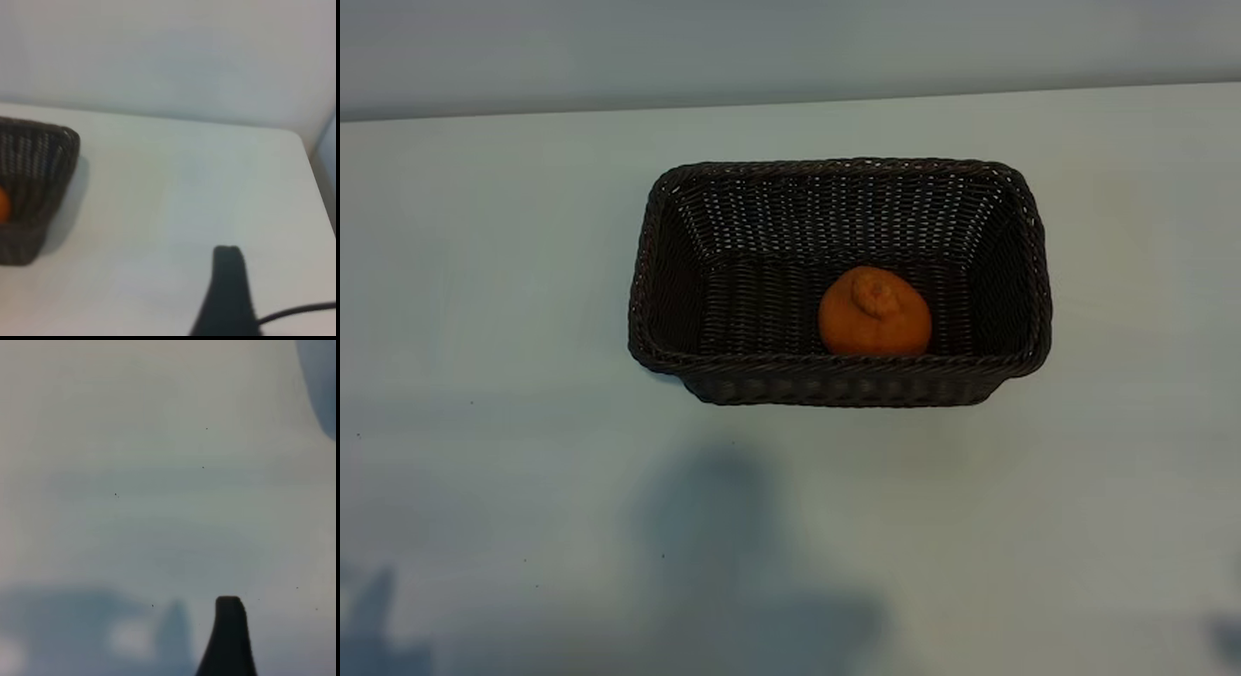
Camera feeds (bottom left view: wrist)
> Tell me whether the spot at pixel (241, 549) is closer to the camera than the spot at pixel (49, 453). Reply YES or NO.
YES
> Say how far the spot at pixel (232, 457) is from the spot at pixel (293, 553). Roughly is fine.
About 10 cm.
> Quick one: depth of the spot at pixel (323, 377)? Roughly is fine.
The depth is 36 cm.
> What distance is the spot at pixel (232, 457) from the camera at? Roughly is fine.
Estimated at 32 cm.
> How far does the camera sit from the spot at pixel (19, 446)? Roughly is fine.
Approximately 33 cm.
